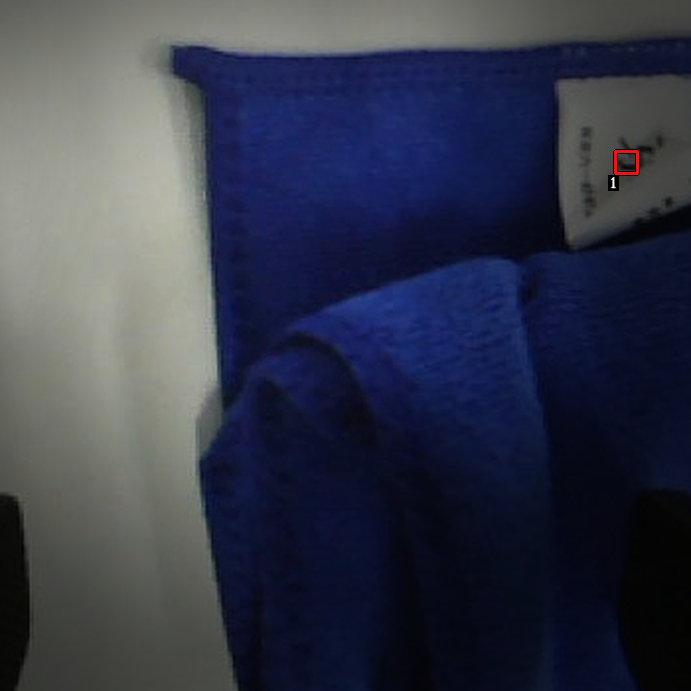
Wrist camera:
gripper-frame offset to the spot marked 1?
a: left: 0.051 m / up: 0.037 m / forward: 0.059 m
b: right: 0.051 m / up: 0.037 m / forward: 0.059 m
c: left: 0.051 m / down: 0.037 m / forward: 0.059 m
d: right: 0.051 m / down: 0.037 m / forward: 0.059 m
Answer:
b
